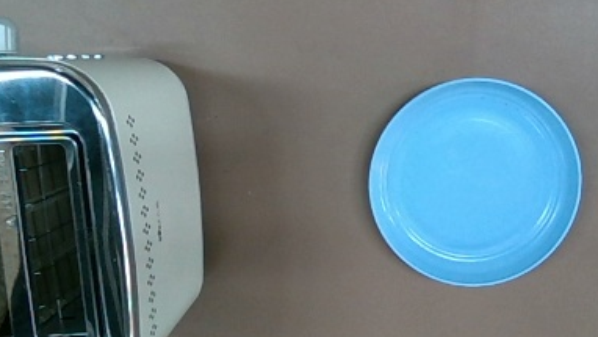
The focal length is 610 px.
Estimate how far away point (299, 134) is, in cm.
57.9
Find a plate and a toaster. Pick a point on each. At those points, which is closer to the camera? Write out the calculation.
Plate: pixel (476, 168), depth ≈ 58.0 cm
Toaster: pixel (83, 137), depth ≈ 39.7 cm
Depths: 39.7 < 58.0
Answer: toaster
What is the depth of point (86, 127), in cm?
39.5
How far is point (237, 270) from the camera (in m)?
0.60
